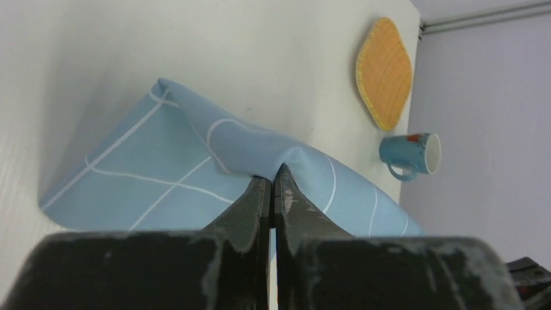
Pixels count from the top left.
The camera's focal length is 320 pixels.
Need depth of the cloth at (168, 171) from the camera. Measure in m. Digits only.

0.298

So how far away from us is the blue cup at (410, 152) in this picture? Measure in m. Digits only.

0.630

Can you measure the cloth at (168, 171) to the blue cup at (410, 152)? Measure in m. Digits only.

0.490

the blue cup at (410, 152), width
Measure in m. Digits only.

0.117

